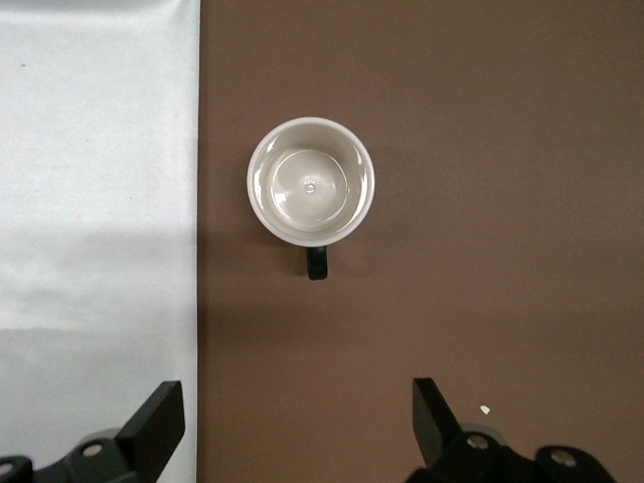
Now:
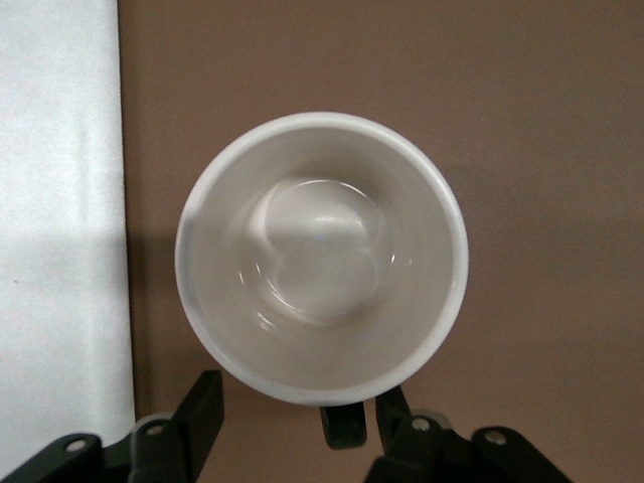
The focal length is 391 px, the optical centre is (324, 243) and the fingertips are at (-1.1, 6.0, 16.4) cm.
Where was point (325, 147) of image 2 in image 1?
[314, 132]
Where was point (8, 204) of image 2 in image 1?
[128, 153]
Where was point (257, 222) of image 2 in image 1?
[274, 172]
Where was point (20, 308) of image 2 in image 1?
[132, 214]
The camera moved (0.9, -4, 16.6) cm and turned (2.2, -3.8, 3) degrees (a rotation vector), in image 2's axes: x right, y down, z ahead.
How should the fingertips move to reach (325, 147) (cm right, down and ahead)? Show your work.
Match in image 1: (314, 132)
Lens distortion: small, but the point shifts too little to triangulate reliably
Depth: about 16.0 cm
Right of the camera = (x - centre x) * depth / focal length = (325 - 324) * 16.0 / 391 = 0.0 cm
Down from the camera = (y - centre y) * depth / focal length = (147 - 243) * 16.0 / 391 = -3.9 cm
Offset = (right, down, depth) - fingertips = (0.0, -3.9, 16.0) - (-1.1, 6.0, 16.4) = (1.1, -9.9, -0.4) cm
Between the fingers? no
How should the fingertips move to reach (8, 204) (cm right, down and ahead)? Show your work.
Match in image 1: (128, 153)
Lens distortion: small
With the camera's turn undone = (128, 153) rotated by (-2.2, 3.8, -3) degrees = (157, 180)
Disparity in x = 157 - 8 = 149 px
Pixels from centre = 157 - 324 = -167 px
Depth = (focal length * move right - pixels from centre * move ahead) / disparity = (391 * 0.9 - (-167) * 16.6) / 149 = (351.9 - (-2772.2)) / 149 = 3124.1 / 149 = 21.0 cm
Right of the camera: about -17.2 cm
Down from the camera: about -2.1 cm
Offset = (right, down, depth) - fingertips = (-17.2, -2.1, 21.0) - (-1.1, 6.0, 16.4) = (-16.1, -8.1, 4.6) cm
Between the fingers? no
